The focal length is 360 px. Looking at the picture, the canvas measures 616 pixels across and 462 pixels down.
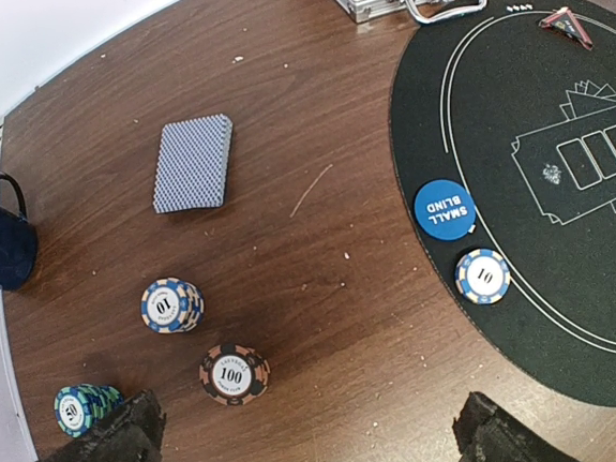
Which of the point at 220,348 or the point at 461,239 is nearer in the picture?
the point at 220,348

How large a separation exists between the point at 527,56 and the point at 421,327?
29.8 cm

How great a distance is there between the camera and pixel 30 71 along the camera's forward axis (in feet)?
1.31

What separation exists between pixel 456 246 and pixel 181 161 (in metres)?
0.24

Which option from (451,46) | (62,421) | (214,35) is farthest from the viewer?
(214,35)

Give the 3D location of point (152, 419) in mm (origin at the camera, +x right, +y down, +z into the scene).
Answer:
(-47, 57, 92)

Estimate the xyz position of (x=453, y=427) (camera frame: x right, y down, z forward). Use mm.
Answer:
(105, 140, 218)

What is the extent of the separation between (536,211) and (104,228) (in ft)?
1.26

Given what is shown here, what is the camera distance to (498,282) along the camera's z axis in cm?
23.3

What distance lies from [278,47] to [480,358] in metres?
0.34

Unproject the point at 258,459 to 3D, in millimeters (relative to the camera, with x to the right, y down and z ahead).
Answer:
(-36, 170, 230)

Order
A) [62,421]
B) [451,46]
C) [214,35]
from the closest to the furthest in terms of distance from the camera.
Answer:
[62,421], [451,46], [214,35]

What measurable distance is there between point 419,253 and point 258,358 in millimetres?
139

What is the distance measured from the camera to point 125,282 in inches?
11.33

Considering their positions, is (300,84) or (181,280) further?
(300,84)

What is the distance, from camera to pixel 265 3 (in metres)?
0.37

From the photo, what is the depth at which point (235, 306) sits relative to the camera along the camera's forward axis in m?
0.27

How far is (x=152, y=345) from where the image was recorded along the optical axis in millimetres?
267

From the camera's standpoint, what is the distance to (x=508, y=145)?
27.4 centimetres

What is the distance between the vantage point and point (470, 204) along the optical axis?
0.26 m

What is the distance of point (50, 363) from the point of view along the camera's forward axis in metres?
0.27

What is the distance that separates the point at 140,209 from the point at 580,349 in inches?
15.47

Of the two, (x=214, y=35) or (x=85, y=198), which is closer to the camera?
(x=85, y=198)
